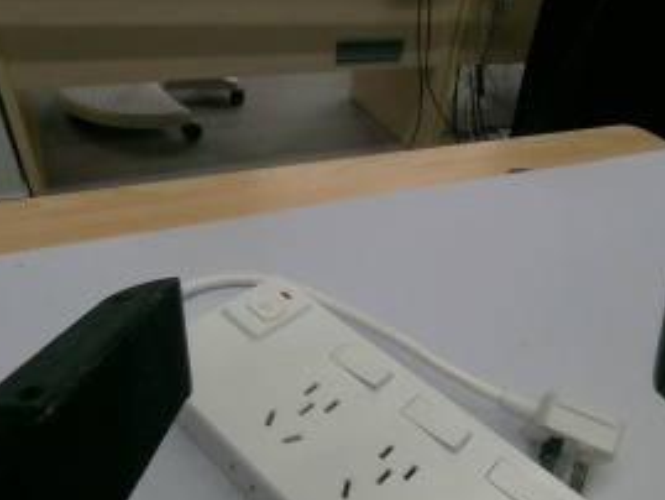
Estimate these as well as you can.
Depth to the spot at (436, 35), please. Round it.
156 cm

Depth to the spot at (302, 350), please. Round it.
26 cm

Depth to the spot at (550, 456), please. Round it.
23 cm

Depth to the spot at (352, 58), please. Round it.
151 cm

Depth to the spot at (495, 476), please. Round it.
21 cm

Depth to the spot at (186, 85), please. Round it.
198 cm

